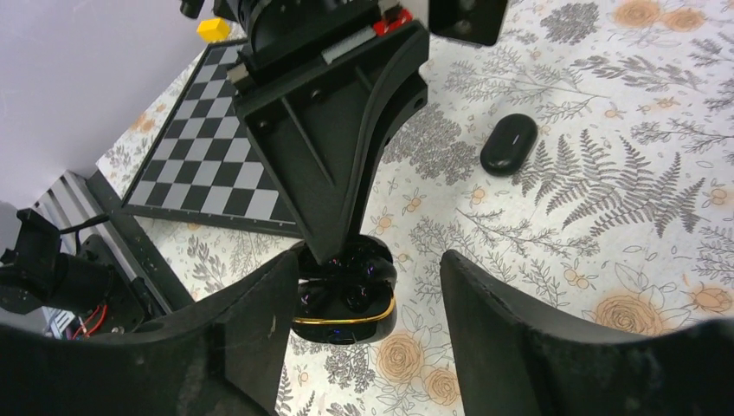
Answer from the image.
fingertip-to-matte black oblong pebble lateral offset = right 0.126 m
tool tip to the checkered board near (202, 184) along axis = 0.248 m
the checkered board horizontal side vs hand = left
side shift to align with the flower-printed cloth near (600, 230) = right 0.187 m
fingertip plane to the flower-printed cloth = 0.101 m
